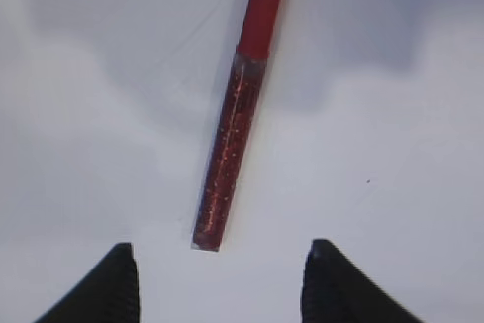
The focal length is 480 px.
The along-axis distance from the fingertips to the glue at <235, 123> works out to 9.5 cm.
Compared with the fingertips, the glue at <235, 123> sits off to the side by 0.9 cm right.
